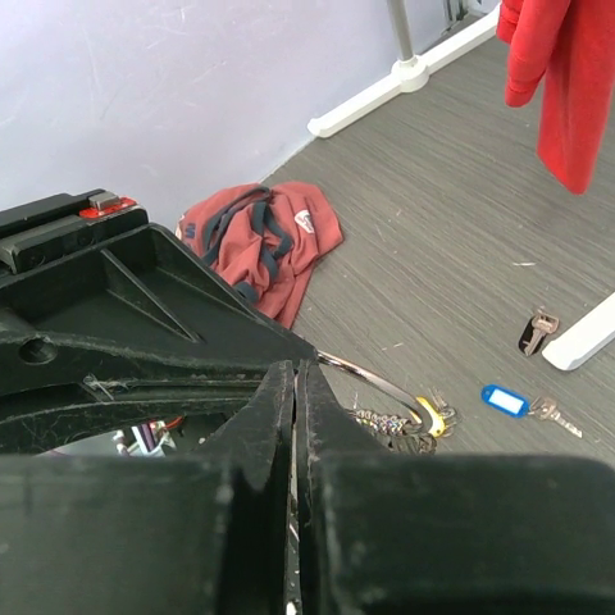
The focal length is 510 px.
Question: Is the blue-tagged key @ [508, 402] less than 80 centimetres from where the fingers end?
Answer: Yes

